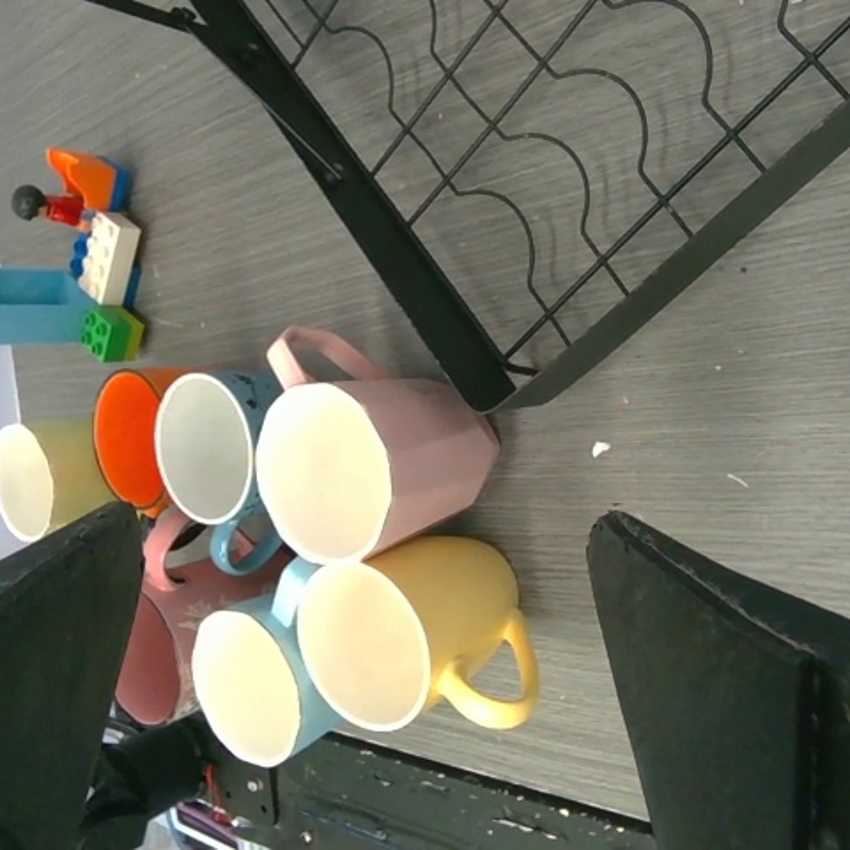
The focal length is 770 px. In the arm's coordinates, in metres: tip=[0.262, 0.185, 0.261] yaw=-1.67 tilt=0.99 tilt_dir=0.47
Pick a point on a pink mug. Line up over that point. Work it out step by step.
Pink mug: pixel (374, 441)
Going straight down, the gripper lands at: (727, 435)
Error right in the picture: about -0.111 m
Error up in the picture: about -0.001 m
Picture right, in the arm's axes = (cos(yaw), sin(yaw)) = (cos(-1.67), sin(-1.67)) = (-0.099, -0.995)
Picture up, in the arm's axes = (-sin(yaw), cos(yaw)) = (0.995, -0.099)
Move = error right * picture right + error up * picture up = -0.111 * (-0.099, -0.995) + (-0.001) * (0.995, -0.099) = (0.010, 0.111) m
Target = tip + move = (0.262, 0.185) + (0.010, 0.111) = (0.272, 0.296) m
Distance to move = sqrt(0.010^2 + 0.111^2) = 0.111 m
Lined up before moving (within 0.02 m)? 0.111 >= 0.02, so no
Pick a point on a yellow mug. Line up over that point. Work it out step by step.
Yellow mug: pixel (411, 615)
Going straight down, the gripper lands at: (727, 435)
Error right in the picture: about -0.101 m
Error up in the picture: about -0.077 m
Picture right, in the arm's axes = (cos(yaw), sin(yaw)) = (cos(-1.67), sin(-1.67)) = (-0.099, -0.995)
Picture up, in the arm's axes = (-sin(yaw), cos(yaw)) = (0.995, -0.099)
Move = error right * picture right + error up * picture up = -0.101 * (-0.099, -0.995) + (-0.077) * (0.995, -0.099) = (-0.067, 0.108) m
Target = tip + move = (0.262, 0.185) + (-0.067, 0.108) = (0.195, 0.293) m
Distance to move = sqrt((-0.067)^2 + 0.108^2) = 0.127 m
Lined up before moving (within 0.02 m)? 0.127 >= 0.02, so no
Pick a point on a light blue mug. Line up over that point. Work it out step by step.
Light blue mug: pixel (218, 399)
Going straight down, the gripper lands at: (727, 435)
Error right in the picture: about -0.232 m
Error up in the picture: about 0.013 m
Picture right, in the arm's axes = (cos(yaw), sin(yaw)) = (cos(-1.67), sin(-1.67)) = (-0.099, -0.995)
Picture up, in the arm's axes = (-sin(yaw), cos(yaw)) = (0.995, -0.099)
Move = error right * picture right + error up * picture up = -0.232 * (-0.099, -0.995) + 0.013 * (0.995, -0.099) = (0.036, 0.230) m
Target = tip + move = (0.262, 0.185) + (0.036, 0.230) = (0.298, 0.415) m
Distance to move = sqrt(0.036^2 + 0.230^2) = 0.233 m
Lined up before moving (within 0.02 m)? 0.233 >= 0.02, so no
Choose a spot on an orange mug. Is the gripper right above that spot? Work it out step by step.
Orange mug: pixel (130, 397)
Going straight down, the gripper lands at: (727, 435)
Error right in the picture: about -0.341 m
Error up in the picture: about 0.010 m
Picture right, in the arm's axes = (cos(yaw), sin(yaw)) = (cos(-1.67), sin(-1.67)) = (-0.099, -0.995)
Picture up, in the arm's axes = (-sin(yaw), cos(yaw)) = (0.995, -0.099)
Move = error right * picture right + error up * picture up = -0.341 * (-0.099, -0.995) + 0.010 * (0.995, -0.099) = (0.044, 0.338) m
Target = tip + move = (0.262, 0.185) + (0.044, 0.338) = (0.306, 0.523) m
Distance to move = sqrt(0.044^2 + 0.338^2) = 0.341 m
Lined up (within 0.02 m)? 0.341 >= 0.02, so no
